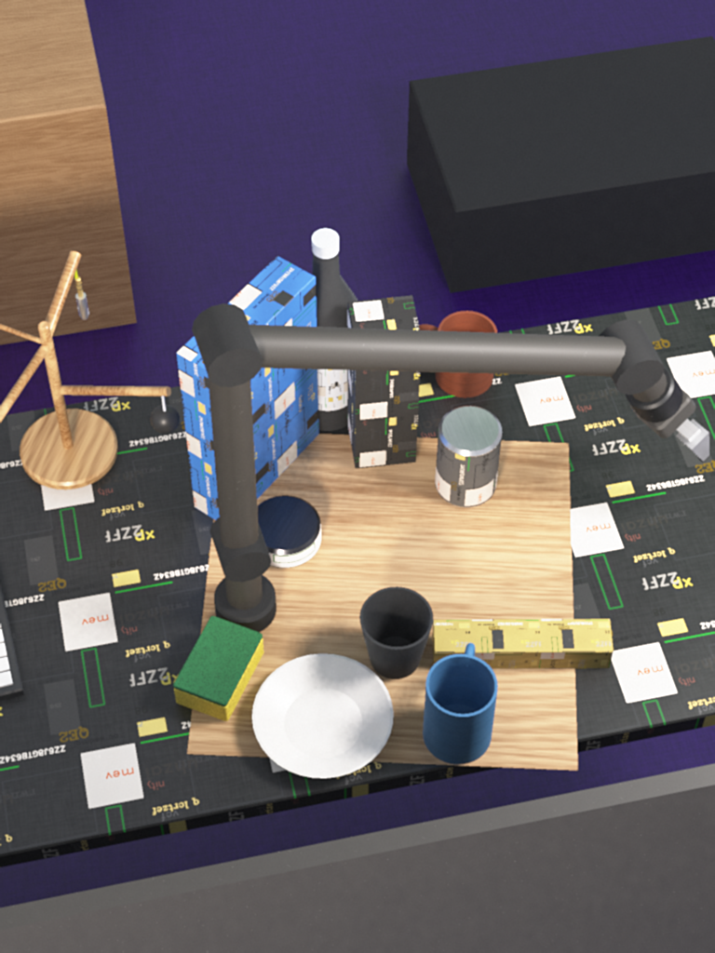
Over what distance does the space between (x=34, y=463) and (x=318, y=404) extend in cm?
35.1

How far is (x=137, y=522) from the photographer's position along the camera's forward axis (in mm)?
2182

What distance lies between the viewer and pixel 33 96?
10.142 ft

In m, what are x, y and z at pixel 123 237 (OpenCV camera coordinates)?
(-0.426, -0.434, 3.333)

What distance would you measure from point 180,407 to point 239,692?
1.396 feet

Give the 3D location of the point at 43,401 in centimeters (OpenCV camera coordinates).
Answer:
(-58.5, -13.9, 341.1)

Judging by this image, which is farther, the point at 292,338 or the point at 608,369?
the point at 608,369

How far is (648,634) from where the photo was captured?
2091 mm

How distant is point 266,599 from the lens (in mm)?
2075

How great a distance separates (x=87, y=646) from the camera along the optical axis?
208.0 cm

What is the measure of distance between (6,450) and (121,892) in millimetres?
804

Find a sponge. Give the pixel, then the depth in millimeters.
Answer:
(219, 668), 2016 millimeters

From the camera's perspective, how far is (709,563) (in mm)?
2149

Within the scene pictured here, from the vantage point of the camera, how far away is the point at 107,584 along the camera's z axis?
6.985ft

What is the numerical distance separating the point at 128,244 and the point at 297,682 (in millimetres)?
1795

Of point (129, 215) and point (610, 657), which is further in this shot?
point (129, 215)

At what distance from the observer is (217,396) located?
1.77 meters

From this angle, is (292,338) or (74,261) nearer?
(292,338)

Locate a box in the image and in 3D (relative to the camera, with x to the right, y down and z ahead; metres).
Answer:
(527,642), at (0.189, 0.185, 2.041)
